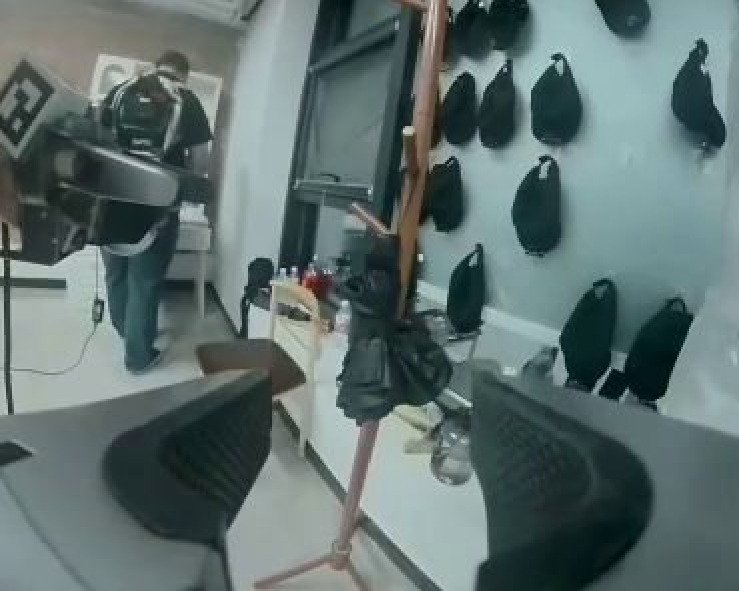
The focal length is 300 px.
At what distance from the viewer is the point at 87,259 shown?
1.592 meters

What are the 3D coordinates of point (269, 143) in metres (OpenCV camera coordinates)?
(-0.630, -0.920, 1.656)

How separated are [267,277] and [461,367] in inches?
45.80

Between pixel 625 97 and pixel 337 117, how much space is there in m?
1.340

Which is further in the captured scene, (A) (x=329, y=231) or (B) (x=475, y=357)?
(A) (x=329, y=231)

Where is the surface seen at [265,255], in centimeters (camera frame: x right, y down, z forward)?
(-68.6, -24.8, 192.6)

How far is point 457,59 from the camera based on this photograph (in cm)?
88.6

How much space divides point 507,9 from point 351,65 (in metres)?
0.932

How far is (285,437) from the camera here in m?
1.325

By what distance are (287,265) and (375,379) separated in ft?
5.648

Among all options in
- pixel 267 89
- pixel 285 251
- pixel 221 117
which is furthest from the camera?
pixel 221 117

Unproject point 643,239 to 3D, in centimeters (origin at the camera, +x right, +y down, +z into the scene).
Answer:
(66.7, -10.1, 58.1)

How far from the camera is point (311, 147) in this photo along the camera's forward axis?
1.695 m

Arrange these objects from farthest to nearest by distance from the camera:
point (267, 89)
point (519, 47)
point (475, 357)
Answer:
point (267, 89) > point (475, 357) > point (519, 47)

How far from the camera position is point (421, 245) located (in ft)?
3.815

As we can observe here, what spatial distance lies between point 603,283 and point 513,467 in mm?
814

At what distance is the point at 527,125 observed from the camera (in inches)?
29.69

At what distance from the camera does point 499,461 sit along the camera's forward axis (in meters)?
0.080

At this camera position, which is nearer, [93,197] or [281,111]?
[93,197]

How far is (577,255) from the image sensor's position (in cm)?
72.0

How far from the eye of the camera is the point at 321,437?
1.179m

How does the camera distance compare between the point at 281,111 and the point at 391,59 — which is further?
the point at 281,111

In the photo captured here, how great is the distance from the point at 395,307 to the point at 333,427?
2.741 feet
